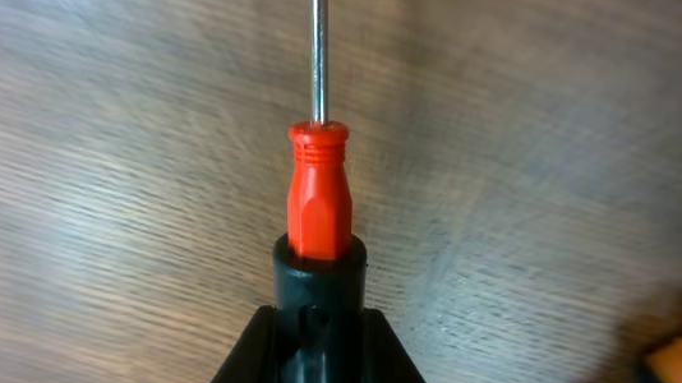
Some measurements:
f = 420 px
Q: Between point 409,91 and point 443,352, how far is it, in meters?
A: Just about 0.08 m.
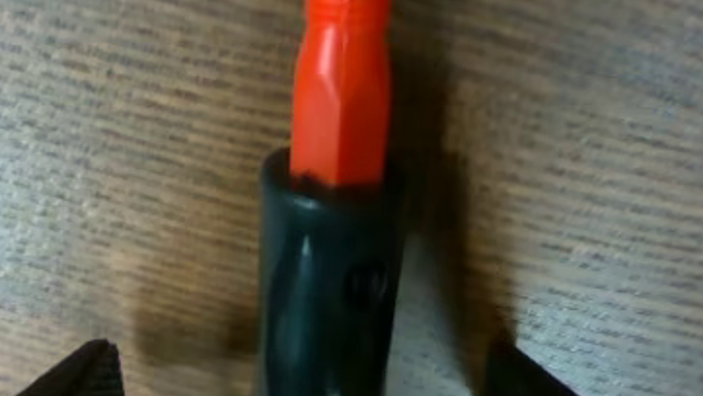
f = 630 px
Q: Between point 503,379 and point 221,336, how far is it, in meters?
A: Just about 0.04 m.
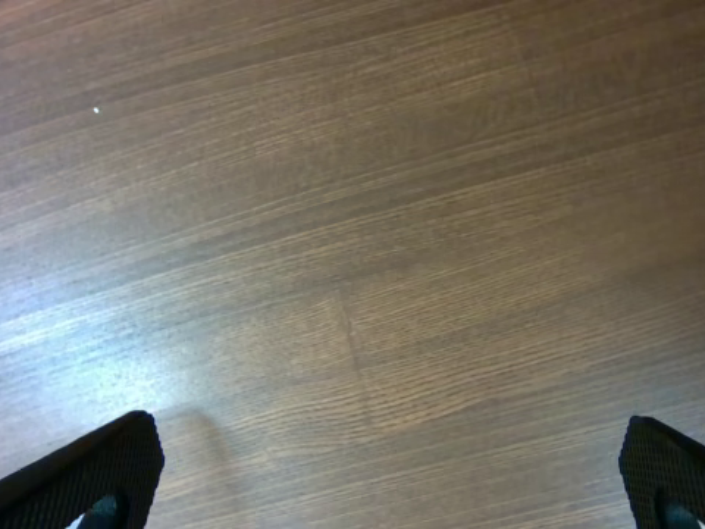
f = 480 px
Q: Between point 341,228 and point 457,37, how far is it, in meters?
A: Just about 0.16 m.
